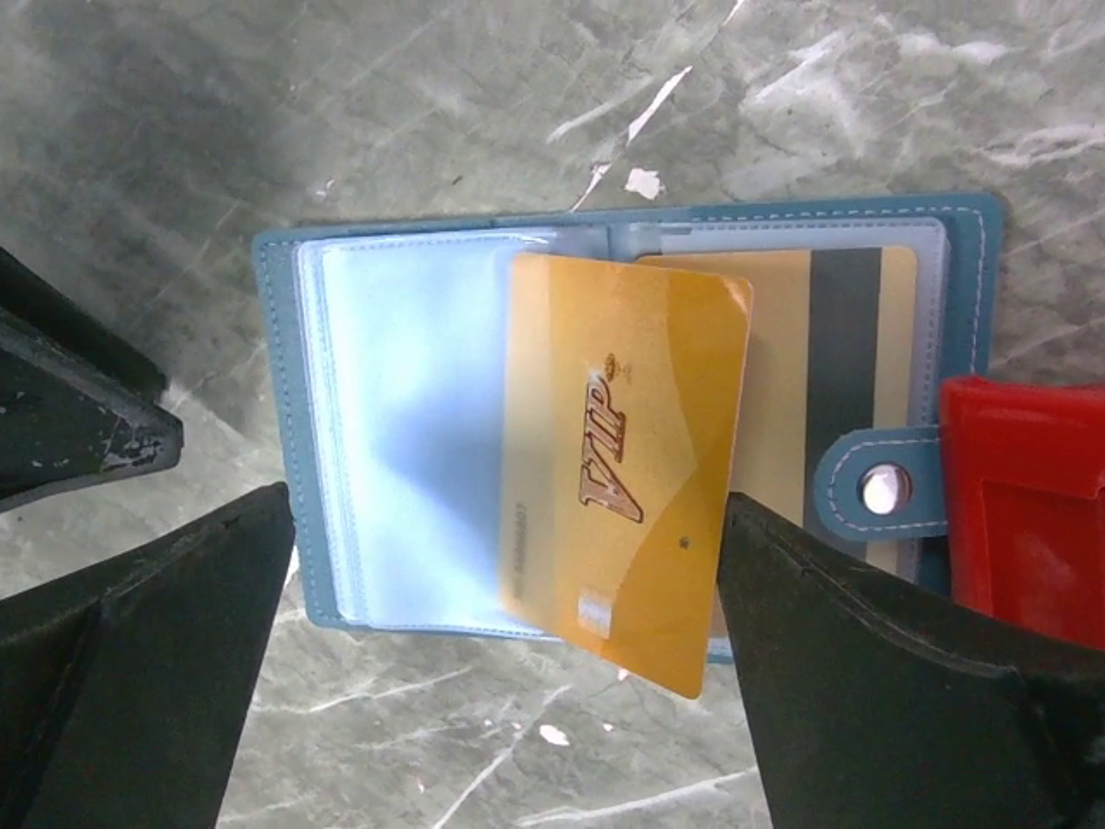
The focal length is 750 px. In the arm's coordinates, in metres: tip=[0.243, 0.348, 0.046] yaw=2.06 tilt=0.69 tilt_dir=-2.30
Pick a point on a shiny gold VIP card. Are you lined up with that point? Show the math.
Shiny gold VIP card: at (627, 332)
Spot straight below the gripper: (524, 476)
Offset right in the picture ≈ 0.023 m
Offset up in the picture ≈ 0.034 m
Picture right, in the arm's axes = (cos(yaw), sin(yaw)) = (cos(2.06), sin(2.06)) = (-0.470, 0.883)
Picture up, in the arm's axes = (-sin(yaw), cos(yaw)) = (-0.883, -0.470)
Move = offset right × picture right + offset up × picture up = 0.023 × (-0.470, 0.883) + 0.034 × (-0.883, -0.470) = (-0.041, 0.004) m
New position = tip + move = (0.243, 0.348) + (-0.041, 0.004) = (0.202, 0.352) m
Distance to move = √((-0.041)² + 0.004²) = 0.041 m
Lined up (within 0.02 m)? 0.041 ≥ 0.02, so no
